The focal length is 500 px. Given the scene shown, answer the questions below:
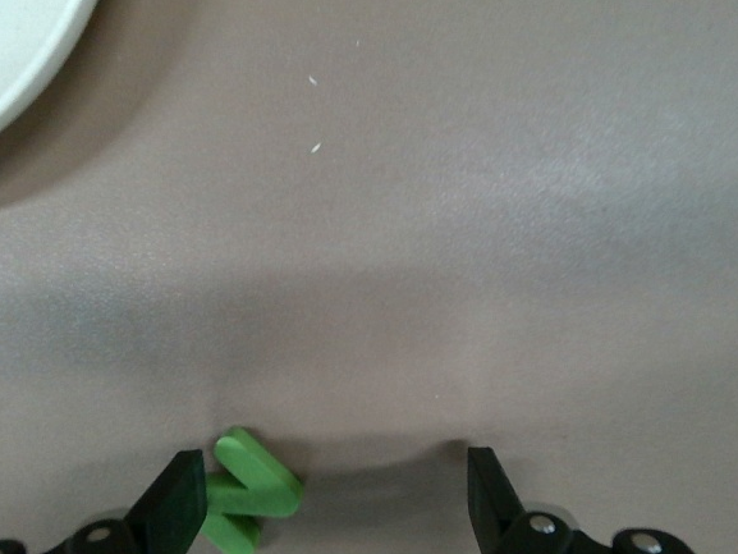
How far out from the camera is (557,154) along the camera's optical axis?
0.500 ft

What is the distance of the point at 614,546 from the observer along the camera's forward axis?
10.1 cm

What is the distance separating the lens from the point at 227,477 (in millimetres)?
156

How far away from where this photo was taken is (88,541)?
0.335ft

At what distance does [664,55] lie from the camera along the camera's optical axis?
151 mm

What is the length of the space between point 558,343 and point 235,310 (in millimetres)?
102

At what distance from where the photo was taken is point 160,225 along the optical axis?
155 millimetres

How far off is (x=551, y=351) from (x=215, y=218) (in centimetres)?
11.3

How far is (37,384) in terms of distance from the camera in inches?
6.21

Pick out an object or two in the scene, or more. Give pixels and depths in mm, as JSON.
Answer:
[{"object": "green letter", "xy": [247, 494], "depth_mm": 152}]

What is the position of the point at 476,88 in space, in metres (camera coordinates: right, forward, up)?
(0.033, 0.152, 0.058)

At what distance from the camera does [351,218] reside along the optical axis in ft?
0.506

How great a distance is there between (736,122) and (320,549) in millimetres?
187

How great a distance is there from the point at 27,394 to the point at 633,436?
19.4cm

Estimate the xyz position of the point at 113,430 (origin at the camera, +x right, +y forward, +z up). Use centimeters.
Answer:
(-8.2, 15.8, -4.9)
